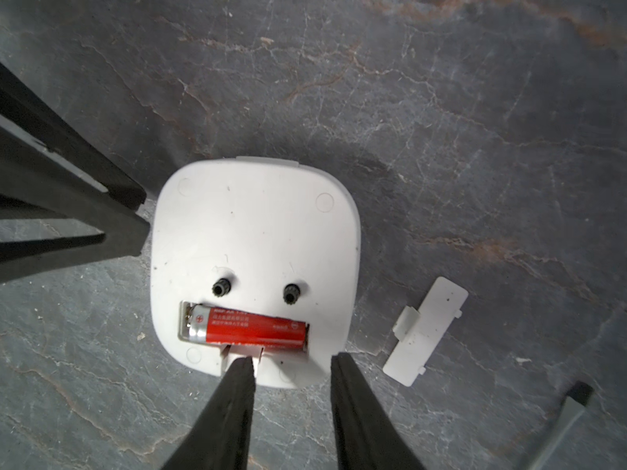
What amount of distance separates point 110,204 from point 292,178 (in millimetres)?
71

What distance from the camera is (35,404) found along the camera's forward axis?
0.554 ft

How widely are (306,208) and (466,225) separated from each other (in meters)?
0.087

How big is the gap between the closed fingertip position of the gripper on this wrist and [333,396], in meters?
0.017

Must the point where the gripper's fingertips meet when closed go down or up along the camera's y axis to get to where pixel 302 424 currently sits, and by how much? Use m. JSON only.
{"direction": "down", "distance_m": 0.056}

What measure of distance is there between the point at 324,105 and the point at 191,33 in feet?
0.273

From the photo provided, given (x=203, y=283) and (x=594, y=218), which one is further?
(x=594, y=218)

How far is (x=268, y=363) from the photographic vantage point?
11.6 cm

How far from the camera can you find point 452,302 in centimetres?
14.4

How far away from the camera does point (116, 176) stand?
4.23 inches

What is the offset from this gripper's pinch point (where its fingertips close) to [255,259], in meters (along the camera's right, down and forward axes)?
(-0.018, -0.038, 0.016)

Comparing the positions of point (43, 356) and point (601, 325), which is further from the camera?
point (43, 356)

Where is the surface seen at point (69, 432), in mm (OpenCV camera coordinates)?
(-167, 126, 169)

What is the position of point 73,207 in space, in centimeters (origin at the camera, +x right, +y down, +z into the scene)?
(-8.1, -0.9, 8.2)

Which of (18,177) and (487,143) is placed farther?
(487,143)

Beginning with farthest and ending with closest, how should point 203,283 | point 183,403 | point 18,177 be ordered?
point 183,403 > point 203,283 > point 18,177

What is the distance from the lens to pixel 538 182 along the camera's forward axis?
0.137 m

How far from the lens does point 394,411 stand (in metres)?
0.154

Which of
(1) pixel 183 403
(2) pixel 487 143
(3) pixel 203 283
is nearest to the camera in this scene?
(3) pixel 203 283

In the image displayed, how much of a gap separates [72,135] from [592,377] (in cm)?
25.8

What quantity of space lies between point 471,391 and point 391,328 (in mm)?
52

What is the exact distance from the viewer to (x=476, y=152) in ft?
0.449

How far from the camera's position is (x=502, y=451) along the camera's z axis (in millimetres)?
153

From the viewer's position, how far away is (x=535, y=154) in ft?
0.445

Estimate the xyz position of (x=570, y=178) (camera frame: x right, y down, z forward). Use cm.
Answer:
(12.2, -2.5, 13.6)

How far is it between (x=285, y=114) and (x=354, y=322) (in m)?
0.112

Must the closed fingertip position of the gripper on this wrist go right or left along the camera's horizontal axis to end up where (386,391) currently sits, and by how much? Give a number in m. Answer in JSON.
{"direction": "right", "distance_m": 0.048}
